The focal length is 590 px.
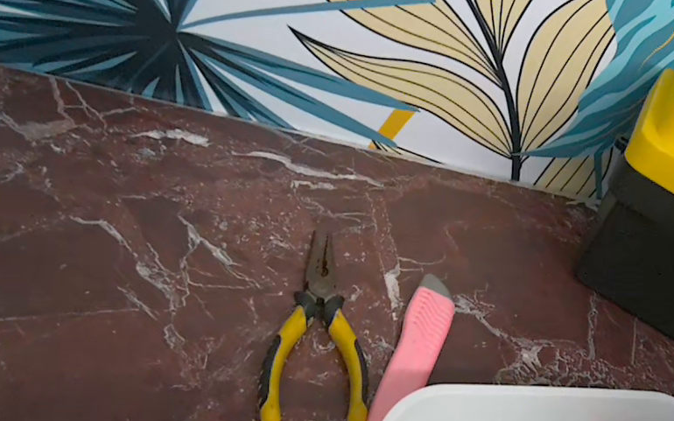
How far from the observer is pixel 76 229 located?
448 millimetres

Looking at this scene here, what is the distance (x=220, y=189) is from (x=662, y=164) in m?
0.346

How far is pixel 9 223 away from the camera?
442mm

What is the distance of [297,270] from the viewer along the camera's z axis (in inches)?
18.11

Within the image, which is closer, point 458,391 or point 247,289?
point 458,391

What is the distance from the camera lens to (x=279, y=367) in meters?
0.384

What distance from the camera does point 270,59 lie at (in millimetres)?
566

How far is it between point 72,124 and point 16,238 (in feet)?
0.386

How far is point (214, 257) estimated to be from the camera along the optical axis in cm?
45.3

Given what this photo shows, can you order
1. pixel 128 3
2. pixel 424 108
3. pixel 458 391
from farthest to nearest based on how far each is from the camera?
pixel 424 108, pixel 128 3, pixel 458 391

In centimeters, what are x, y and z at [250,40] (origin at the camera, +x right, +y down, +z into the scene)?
(-6.8, -14.0, 55.7)

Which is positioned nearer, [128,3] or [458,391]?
[458,391]

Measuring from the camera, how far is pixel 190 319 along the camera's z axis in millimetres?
413

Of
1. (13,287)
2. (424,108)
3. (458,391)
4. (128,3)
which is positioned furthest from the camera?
(424,108)

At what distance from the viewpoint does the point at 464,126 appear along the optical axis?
600 mm

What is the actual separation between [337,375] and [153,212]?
0.589 ft

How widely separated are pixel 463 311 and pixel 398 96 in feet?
0.726

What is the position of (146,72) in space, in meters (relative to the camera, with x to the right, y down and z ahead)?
(-0.158, -0.114, 0.579)

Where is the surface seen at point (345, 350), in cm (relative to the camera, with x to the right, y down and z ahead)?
(0.9, 8.8, 40.2)

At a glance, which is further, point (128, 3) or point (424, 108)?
point (424, 108)

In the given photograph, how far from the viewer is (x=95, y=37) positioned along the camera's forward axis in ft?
1.845

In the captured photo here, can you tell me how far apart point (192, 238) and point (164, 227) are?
2.1cm

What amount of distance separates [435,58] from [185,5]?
0.217m
